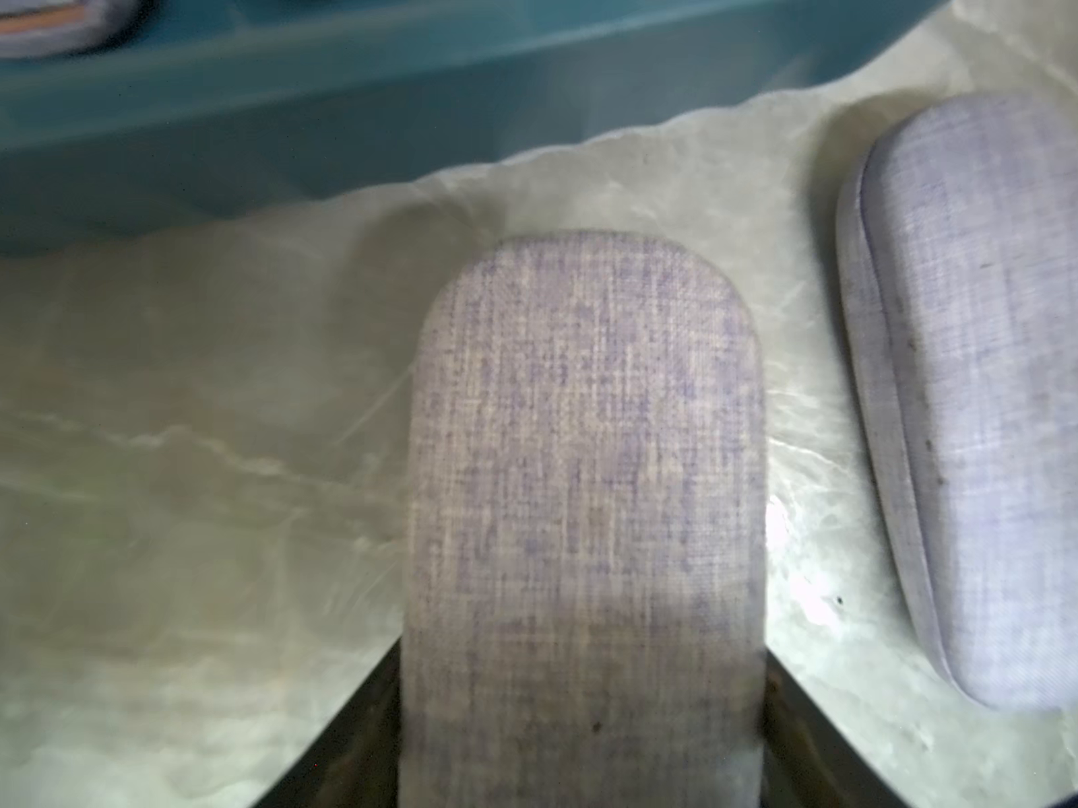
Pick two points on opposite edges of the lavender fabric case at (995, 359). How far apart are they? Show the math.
Physical size ≈ 15.3 cm
Opposite edges: (950, 100), (1055, 706)
Apparent size = √((1055 − 950)² + (706 − 100)²) = 615 px
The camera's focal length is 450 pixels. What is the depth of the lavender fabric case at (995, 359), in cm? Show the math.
Depth = focal length × physical size ÷ apparent size = 450 × 15.3 ÷ 615 = 11.2 cm
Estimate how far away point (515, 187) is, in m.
0.13
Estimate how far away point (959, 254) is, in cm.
11.0
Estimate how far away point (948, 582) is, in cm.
11.8
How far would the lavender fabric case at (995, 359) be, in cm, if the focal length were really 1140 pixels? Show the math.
Depth = focal length × physical size ÷ apparent size = 1140 × 15.3 ÷ 615 = 28.4 cm
